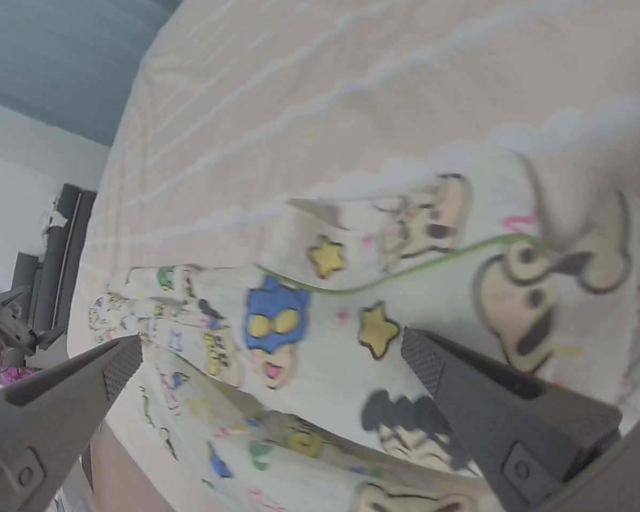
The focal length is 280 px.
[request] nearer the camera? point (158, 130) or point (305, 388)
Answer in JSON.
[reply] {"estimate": "point (305, 388)"}
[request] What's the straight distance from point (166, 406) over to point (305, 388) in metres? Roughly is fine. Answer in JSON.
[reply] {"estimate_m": 0.17}
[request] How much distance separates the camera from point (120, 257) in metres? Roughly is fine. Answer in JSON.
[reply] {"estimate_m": 0.43}
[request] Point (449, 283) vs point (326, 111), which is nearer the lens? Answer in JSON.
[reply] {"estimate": "point (449, 283)"}
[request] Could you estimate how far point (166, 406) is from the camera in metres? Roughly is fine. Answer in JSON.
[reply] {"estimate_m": 0.22}
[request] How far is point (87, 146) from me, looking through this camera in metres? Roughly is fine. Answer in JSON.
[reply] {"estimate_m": 1.72}
